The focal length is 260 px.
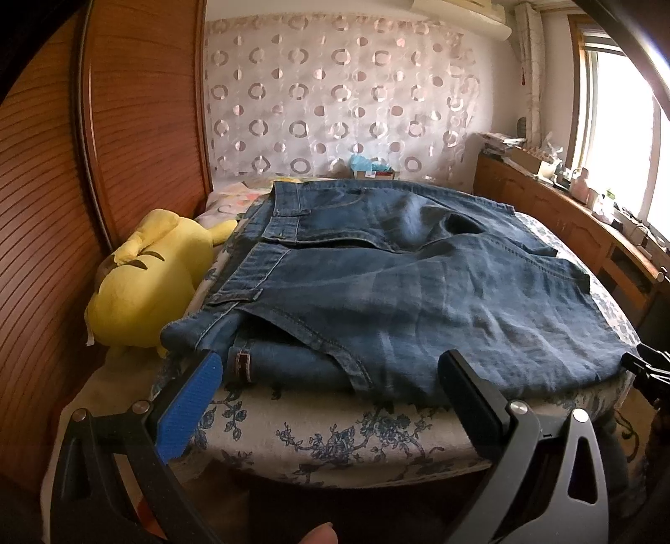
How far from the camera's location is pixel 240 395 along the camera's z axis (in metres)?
0.17

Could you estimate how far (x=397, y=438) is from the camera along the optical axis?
14.3 cm

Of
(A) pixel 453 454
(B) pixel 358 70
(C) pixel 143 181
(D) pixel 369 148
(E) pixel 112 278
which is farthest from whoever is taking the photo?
(D) pixel 369 148

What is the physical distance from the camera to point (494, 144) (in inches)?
63.19

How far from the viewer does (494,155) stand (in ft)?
5.40

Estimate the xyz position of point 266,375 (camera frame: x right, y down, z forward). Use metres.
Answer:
(-0.042, 0.066, 0.165)

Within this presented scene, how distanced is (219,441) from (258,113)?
6.873ft

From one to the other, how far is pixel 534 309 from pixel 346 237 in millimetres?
251

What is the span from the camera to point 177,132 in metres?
0.76

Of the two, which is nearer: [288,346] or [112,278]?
[288,346]

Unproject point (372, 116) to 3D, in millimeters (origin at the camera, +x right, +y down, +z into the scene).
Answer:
(344, -1266, 1691)

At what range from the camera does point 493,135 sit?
62.20 inches

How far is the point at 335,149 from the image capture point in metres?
1.85

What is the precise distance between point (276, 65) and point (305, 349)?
208.3cm

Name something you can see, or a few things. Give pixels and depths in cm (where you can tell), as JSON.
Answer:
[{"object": "wooden wardrobe", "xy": [50, 209]}, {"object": "yellow plush toy", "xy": [146, 285], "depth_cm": 36.4}, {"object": "patterned curtain", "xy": [335, 104], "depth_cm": 162.7}, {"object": "flowered bed", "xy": [335, 435], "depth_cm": 14.7}]

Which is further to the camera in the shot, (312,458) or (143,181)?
(143,181)

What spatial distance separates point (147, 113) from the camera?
0.54m

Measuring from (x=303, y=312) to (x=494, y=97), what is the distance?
8.279ft
